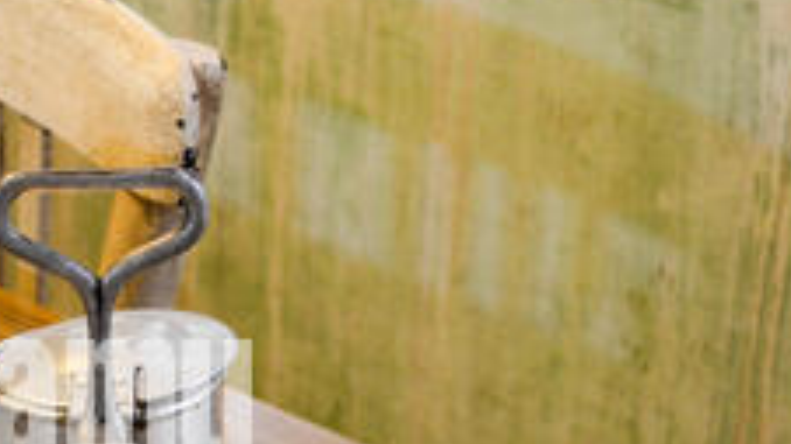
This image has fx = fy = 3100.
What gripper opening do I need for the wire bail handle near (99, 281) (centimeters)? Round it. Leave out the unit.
9
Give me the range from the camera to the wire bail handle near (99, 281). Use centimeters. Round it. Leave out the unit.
105
